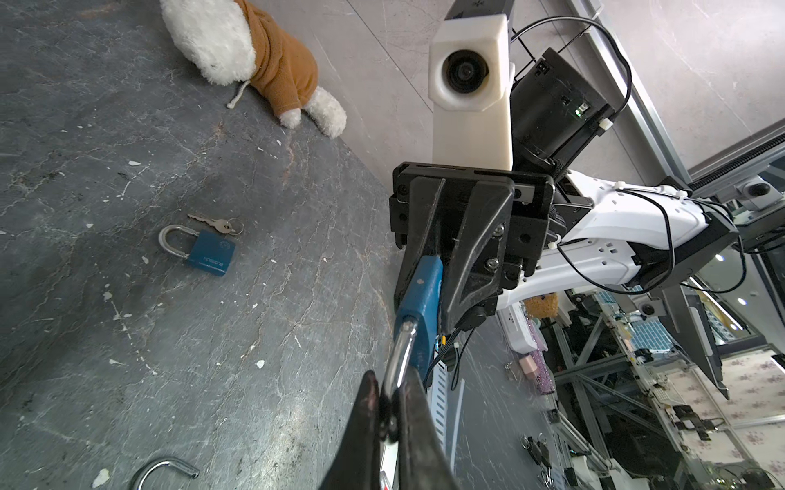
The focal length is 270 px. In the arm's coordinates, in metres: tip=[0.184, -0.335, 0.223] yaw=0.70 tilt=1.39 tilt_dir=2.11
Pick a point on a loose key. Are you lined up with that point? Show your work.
Loose key: at (214, 223)
Where the gripper would land if lowered straight down: (192, 489)
Gap right in the image ≈ -0.083 m (measured parallel to the ground, though from here the point appears right of the landing spot)
Gap up in the image ≈ 0.199 m
Image right, in the arm's axes = (cos(yaw), sin(yaw)) = (cos(0.70), sin(0.70)) = (0.765, 0.644)
Image up, in the arm's axes = (-sin(yaw), cos(yaw)) = (-0.644, 0.765)
Move = gap right × image right + gap up × image up = -0.083 × (0.765, 0.644) + 0.199 × (-0.644, 0.765) = (-0.192, 0.099) m
Target = tip + move = (0.184, -0.335) + (-0.192, 0.099) = (-0.008, -0.236) m
Length of the move = √((-0.192)² + 0.099²) = 0.216 m
Lined up (within 0.02 m)? 0.216 ≥ 0.02, so no
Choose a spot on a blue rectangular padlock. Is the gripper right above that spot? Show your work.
Blue rectangular padlock: at (420, 292)
Where the gripper would land if lowered straight down: (192, 489)
Gap right in the image ≈ 0.000 m
Gap up in the image ≈ 0.028 m
Image right, in the arm's axes = (cos(yaw), sin(yaw)) = (cos(0.70), sin(0.70)) = (0.765, 0.644)
Image up, in the arm's axes = (-sin(yaw), cos(yaw)) = (-0.644, 0.765)
Move = gap right × image right + gap up × image up = 0.000 × (0.765, 0.644) + 0.028 × (-0.644, 0.765) = (-0.018, 0.021) m
Target = tip + move = (0.184, -0.335) + (-0.018, 0.021) = (0.166, -0.314) m
Length of the move = √((-0.018)² + 0.021²) = 0.028 m
Lined up (within 0.02 m)? 0.028 ≥ 0.02, so no
